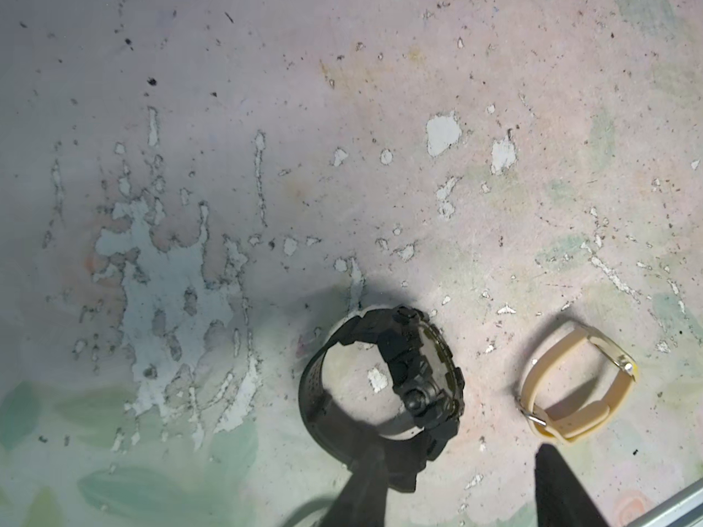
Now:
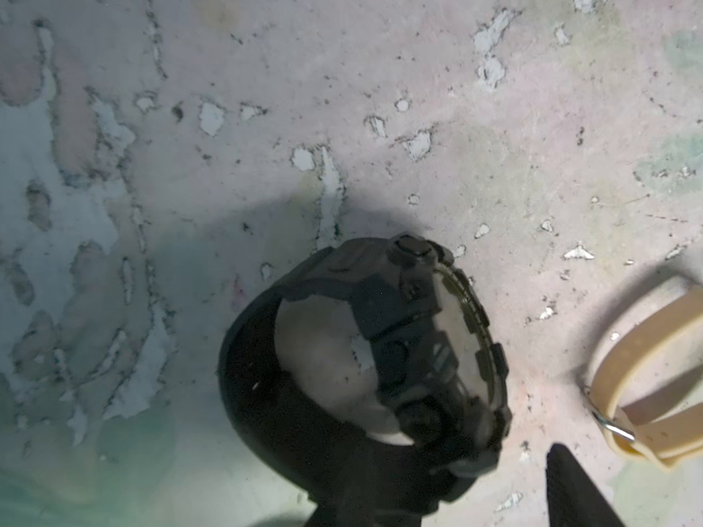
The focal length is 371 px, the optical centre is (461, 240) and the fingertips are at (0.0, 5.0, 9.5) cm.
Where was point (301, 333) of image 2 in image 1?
[338, 370]
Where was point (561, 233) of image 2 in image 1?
[494, 298]
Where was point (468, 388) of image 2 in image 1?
[439, 385]
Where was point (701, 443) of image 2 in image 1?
[590, 426]
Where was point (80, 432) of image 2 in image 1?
[199, 441]
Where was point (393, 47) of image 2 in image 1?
[391, 201]
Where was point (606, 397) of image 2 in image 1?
[528, 399]
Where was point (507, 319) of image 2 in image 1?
[465, 354]
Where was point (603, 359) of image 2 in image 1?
[527, 376]
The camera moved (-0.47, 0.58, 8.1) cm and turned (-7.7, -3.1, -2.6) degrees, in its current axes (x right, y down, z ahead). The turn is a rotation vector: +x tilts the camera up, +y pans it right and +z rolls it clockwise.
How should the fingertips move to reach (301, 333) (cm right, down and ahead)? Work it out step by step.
Match in image 1: (338, 370)
Lens distortion: small
Without the rotation = (338, 370) rotated by (7.7, 3.1, 2.6) degrees = (359, 310)
Parallax in x = 359 − 301 = 58 px
Pixels from centre = 359 − 461 = -102 px
Depth = (focal length × move right − pixels from centre × move ahead) ÷ parallax = (371 × (-0.47) − (-102) × 8.1) ÷ 58 = (-174.37 − (-826.2)) ÷ 58 = 651.83 ÷ 58 = 11.2 cm
Right of the camera ≈ -4.8 cm
Down from the camera ≈ 2.6 cm
Offset = (right, down, depth) − fingertips = (-4.8, 2.6, 11.2) − (0.0, 5.0, 9.5) = (-4.8, -2.4, 1.7) cm
Between the fingers? no
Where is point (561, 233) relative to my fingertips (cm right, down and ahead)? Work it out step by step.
Match in image 1: (494, 298)
Lens distortion: small
Without the rotation = (494, 298) rotated by (7.7, 3.1, 2.6) degrees = (512, 250)
Parallax in x = 512 − 561 = -49 px
Pixels from centre = 512 − 461 = 51 px
Depth = (focal length × move right − pixels from centre × move ahead) ÷ parallax = (371 × (-0.47) − 51 × 8.1) ÷ (-49) = (-174.37 − 413.1) ÷ (-49) = -587.47 ÷ (-49) = 12.0 cm
Right of the camera = (x − centre x) × depth ÷ focal length = (561 − 461) × 12.0 ÷ 371 = 3.2 cm
Down from the camera = (y − centre y) × depth ÷ focal length = (233 − 240) × 12.0 ÷ 371 = -0.2 cm
Offset = (right, down, depth) − fingertips = (3.2, -0.2, 12.0) − (0.0, 5.0, 9.5) = (3.2, -5.2, 2.5) cm
Between the fingers? no
